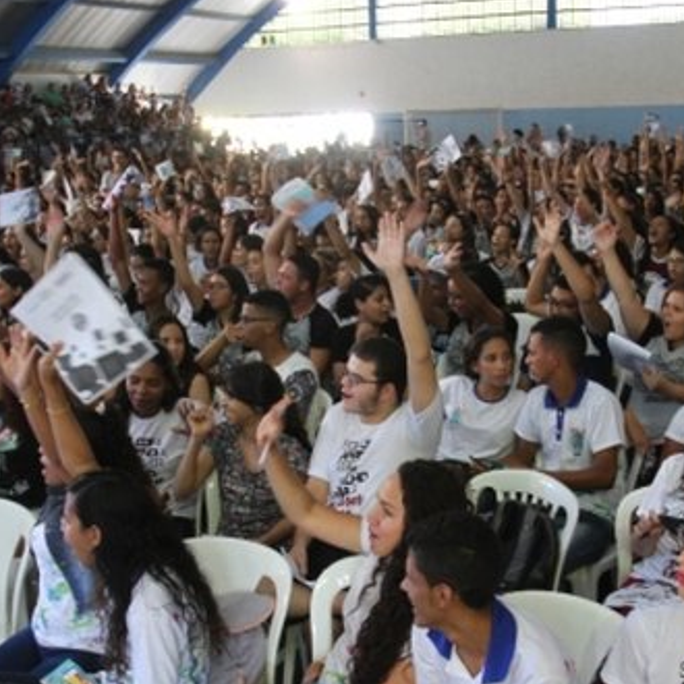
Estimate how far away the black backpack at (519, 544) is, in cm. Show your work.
Endpoints: (490, 487), (523, 590)
Real size ~ 29.8 cm
Size in the image = sqrt((523 - 490)**2 + (590 - 487)**2) = 108 px
Focal length ~ 1140 px
Depth = focal length * real size / size in the image = 1140 * 29.8 / 108 = 314.6 cm
